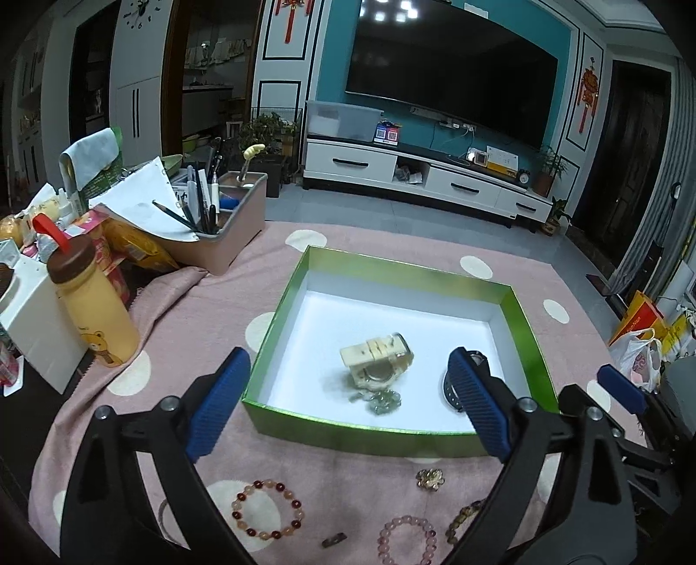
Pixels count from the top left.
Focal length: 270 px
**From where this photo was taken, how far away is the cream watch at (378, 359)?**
22 centimeters

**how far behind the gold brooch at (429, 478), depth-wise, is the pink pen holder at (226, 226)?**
16 centimeters

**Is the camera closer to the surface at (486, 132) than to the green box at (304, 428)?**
no

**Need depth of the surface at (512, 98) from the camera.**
145 centimeters

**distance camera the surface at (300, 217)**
147 centimeters

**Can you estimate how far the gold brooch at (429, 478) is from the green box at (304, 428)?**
12 centimeters

